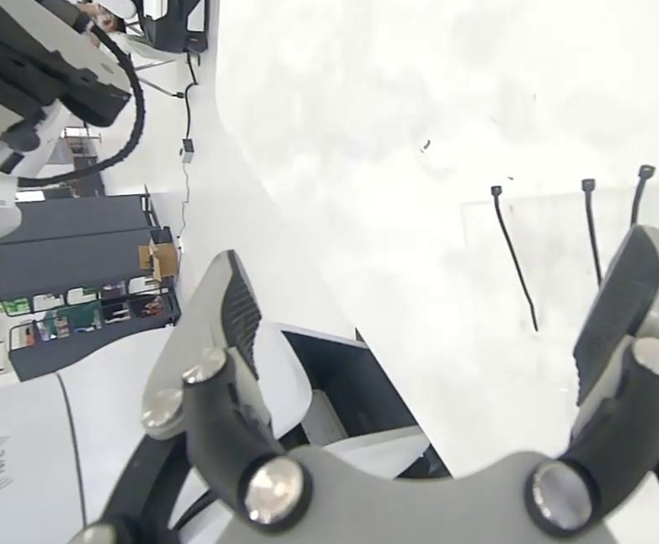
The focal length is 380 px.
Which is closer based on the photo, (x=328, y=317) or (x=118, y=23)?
(x=328, y=317)

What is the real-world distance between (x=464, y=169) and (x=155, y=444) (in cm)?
20.8

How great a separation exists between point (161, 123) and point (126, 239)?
4.903 feet

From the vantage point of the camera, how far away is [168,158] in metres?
4.023

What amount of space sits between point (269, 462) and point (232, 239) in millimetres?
3119

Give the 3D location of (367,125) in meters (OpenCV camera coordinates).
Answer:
(0.033, -0.125, 0.308)

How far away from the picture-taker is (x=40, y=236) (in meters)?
4.617

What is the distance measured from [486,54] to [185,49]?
119.26 inches

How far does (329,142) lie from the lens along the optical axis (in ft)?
1.202

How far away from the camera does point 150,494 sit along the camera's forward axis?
0.086m

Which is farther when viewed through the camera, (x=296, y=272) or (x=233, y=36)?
(x=296, y=272)

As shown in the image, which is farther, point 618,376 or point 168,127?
point 168,127

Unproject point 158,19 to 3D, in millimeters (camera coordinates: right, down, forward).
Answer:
(-1008, -1559, 2448)

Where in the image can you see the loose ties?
(512, 256)

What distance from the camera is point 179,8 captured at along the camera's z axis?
2.427 m

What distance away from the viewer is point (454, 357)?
0.897 ft

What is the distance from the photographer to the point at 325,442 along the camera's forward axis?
71.8cm

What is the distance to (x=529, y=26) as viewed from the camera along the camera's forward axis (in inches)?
6.58
